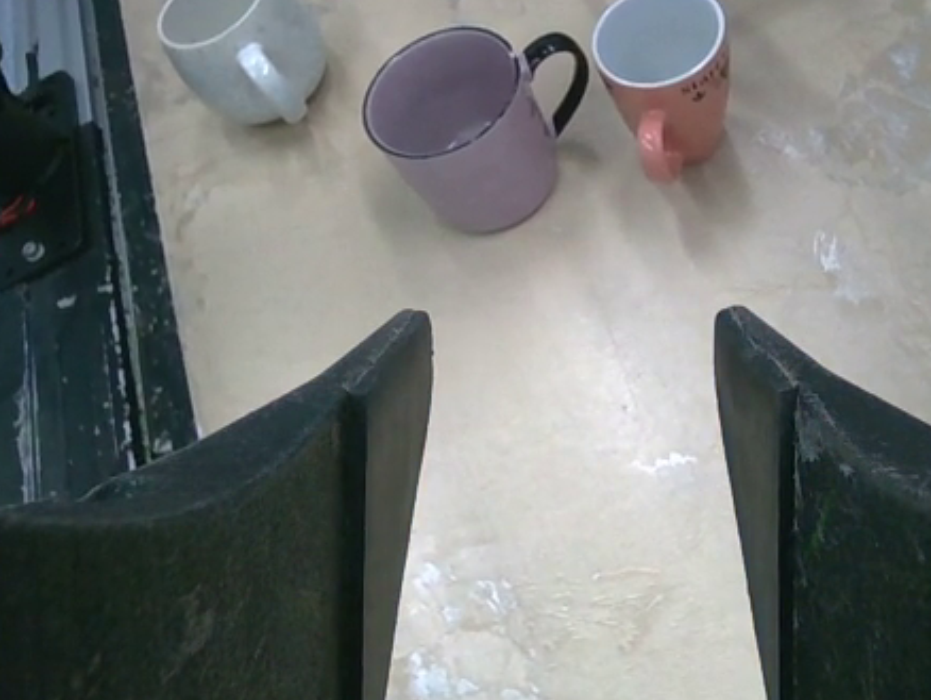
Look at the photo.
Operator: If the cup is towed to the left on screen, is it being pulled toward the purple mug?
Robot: yes
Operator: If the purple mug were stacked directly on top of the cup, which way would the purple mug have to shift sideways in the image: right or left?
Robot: right
